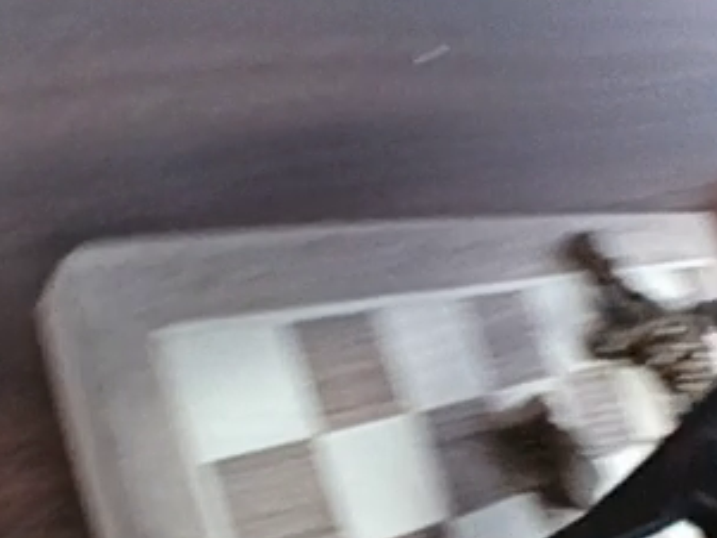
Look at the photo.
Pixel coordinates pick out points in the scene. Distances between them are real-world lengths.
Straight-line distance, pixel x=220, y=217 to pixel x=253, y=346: 5.5 centimeters.
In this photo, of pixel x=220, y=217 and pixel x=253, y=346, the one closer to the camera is pixel x=253, y=346.
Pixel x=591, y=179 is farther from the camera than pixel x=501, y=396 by 11.9 centimeters.
